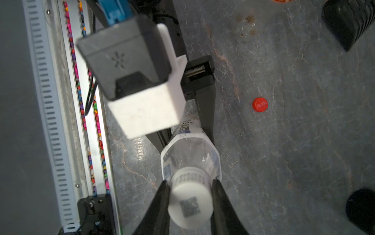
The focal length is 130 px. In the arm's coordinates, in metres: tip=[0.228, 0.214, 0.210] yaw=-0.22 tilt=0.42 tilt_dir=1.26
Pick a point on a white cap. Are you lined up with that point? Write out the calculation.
White cap: pixel (189, 205)
Going straight down, the gripper lands at: (189, 189)
Offset right in the image ≈ -0.001 m
Offset up in the image ≈ -0.001 m
Image right, in the arm's axes = (cos(yaw), sin(yaw)) = (cos(-0.22), sin(-0.22)) = (0.976, -0.218)
Image up, in the arm's axes = (-sin(yaw), cos(yaw)) = (0.218, 0.976)
Move = offset right * image right + offset up * image up = -0.001 * (0.976, -0.218) + (-0.001) * (0.218, 0.976) = (-0.001, -0.001) m
New position = tip + move = (0.228, 0.214) + (-0.001, -0.001) = (0.227, 0.213) m
Distance to move = sqrt((-0.001)^2 + (-0.001)^2) = 0.001 m
Lined up (within 0.02 m)? 0.001 < 0.02, so yes
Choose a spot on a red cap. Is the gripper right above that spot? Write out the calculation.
Red cap: pixel (260, 104)
Going straight down, the gripper lands at: (189, 189)
Offset right in the image ≈ 0.159 m
Offset up in the image ≈ 0.062 m
Image right, in the arm's axes = (cos(yaw), sin(yaw)) = (cos(-0.22), sin(-0.22)) = (0.976, -0.218)
Image up, in the arm's axes = (-sin(yaw), cos(yaw)) = (0.218, 0.976)
Move = offset right * image right + offset up * image up = 0.159 * (0.976, -0.218) + 0.062 * (0.218, 0.976) = (0.169, 0.026) m
New position = tip + move = (0.228, 0.214) + (0.169, 0.026) = (0.397, 0.240) m
Distance to move = sqrt(0.169^2 + 0.026^2) = 0.171 m
Lined up (within 0.02 m)? 0.171 >= 0.02, so no
